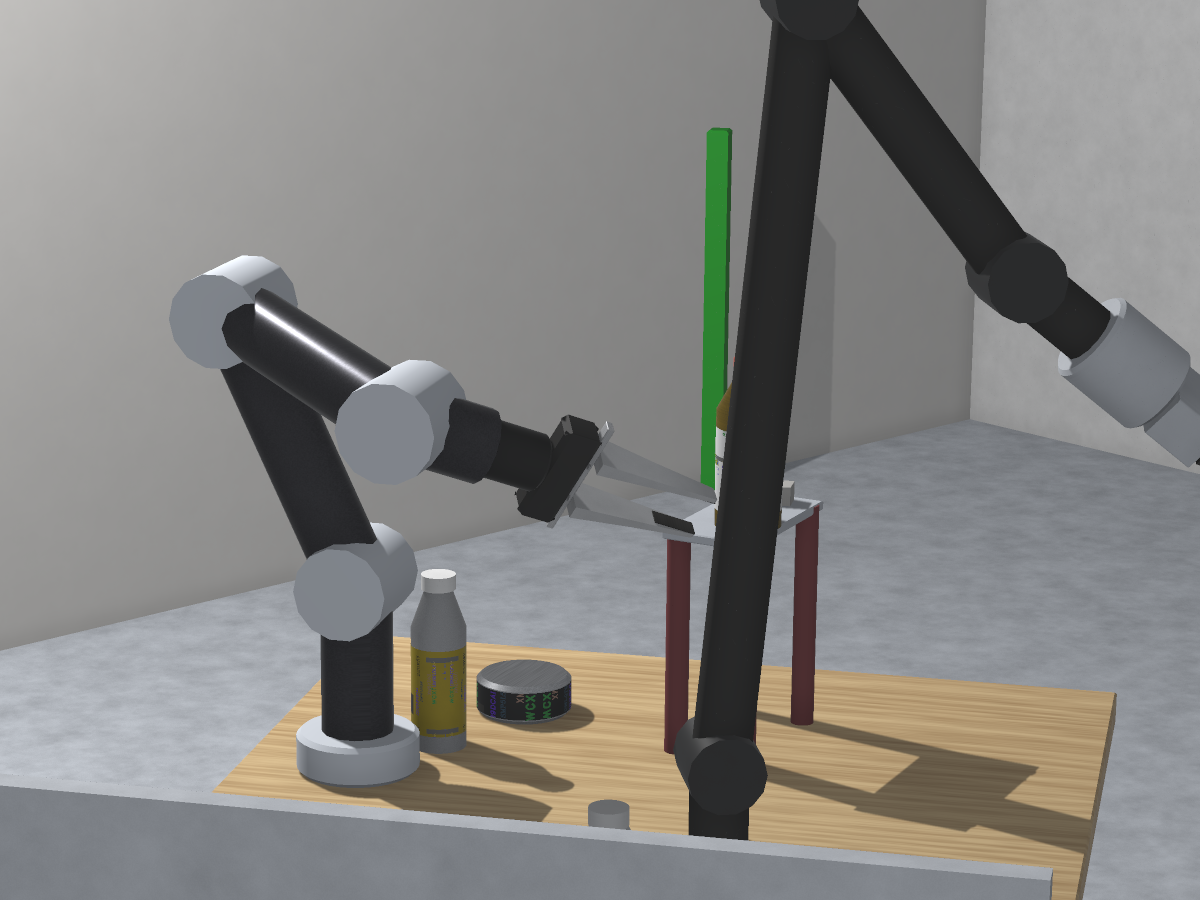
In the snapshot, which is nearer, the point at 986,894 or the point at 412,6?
the point at 986,894

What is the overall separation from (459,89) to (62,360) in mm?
897

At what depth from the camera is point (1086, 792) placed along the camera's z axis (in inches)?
102.56

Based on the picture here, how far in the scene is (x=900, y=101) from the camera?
83.53 inches

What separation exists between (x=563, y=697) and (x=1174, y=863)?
5.287 ft

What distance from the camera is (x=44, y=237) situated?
486.4 cm

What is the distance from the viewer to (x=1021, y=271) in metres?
2.158

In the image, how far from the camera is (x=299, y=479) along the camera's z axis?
8.412 feet

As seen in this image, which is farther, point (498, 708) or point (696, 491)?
point (498, 708)

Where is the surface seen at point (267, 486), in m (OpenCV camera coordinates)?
(-0.561, 0.062, 5.261)

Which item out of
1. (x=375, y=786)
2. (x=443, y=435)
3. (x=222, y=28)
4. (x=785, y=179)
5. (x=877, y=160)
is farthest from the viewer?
(x=877, y=160)

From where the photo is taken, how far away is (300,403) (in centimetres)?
256.5

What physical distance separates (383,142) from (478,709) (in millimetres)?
2635

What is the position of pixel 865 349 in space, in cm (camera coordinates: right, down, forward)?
(53.1, -20.1, 623.5)

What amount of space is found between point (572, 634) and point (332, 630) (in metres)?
2.499

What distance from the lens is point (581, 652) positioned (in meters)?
2.955

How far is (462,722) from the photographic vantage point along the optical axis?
2.687m
